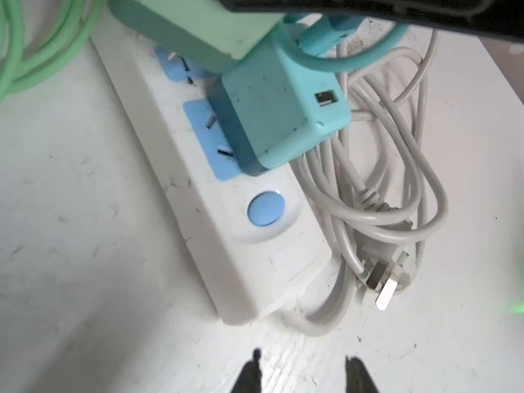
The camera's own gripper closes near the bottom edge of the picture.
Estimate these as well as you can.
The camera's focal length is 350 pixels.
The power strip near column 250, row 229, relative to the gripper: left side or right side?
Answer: Left for the power strip near column 250, row 229.
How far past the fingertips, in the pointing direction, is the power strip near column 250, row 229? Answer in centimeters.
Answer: Around 5.1 centimeters forward.
